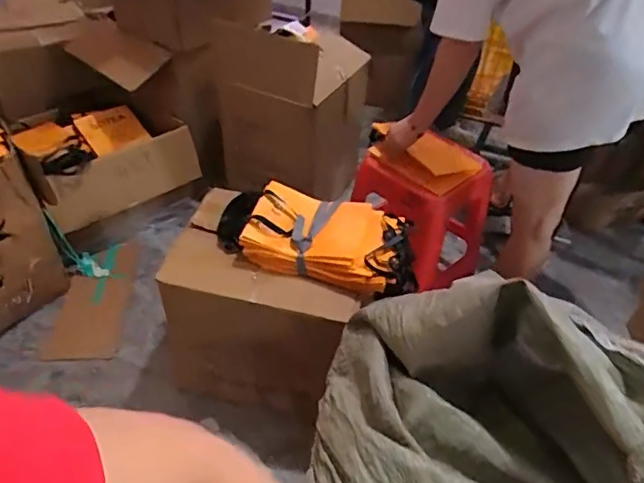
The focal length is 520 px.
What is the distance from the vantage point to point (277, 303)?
1198mm

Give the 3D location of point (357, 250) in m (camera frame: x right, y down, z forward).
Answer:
(0.079, 0.020, 1.153)

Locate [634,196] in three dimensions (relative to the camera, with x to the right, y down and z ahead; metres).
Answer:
(1.137, -0.165, 1.899)

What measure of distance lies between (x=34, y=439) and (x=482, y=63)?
2.431m

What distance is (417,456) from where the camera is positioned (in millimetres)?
537

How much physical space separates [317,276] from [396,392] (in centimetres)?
55.8

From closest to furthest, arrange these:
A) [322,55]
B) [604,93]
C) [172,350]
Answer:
[604,93]
[172,350]
[322,55]

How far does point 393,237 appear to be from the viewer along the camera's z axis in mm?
1176

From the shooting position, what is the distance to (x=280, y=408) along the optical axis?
4.511 feet

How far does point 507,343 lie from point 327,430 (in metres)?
0.230

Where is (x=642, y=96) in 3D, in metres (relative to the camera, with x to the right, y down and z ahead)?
(0.650, -0.294, 1.061)

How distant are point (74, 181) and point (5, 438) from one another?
163.9cm

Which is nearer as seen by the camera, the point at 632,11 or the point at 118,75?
the point at 632,11

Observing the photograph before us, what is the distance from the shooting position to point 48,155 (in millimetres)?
1650

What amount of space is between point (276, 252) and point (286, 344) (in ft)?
0.750

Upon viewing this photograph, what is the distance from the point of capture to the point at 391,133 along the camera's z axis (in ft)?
4.469

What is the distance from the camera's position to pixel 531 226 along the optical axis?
1.296 meters

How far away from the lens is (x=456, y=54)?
119.8 cm

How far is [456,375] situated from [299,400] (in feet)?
2.543

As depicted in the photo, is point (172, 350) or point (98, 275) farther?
point (98, 275)

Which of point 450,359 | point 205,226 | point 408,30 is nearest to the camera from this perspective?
point 450,359

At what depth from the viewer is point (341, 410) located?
0.612 meters

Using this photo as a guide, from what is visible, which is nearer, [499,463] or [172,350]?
[499,463]
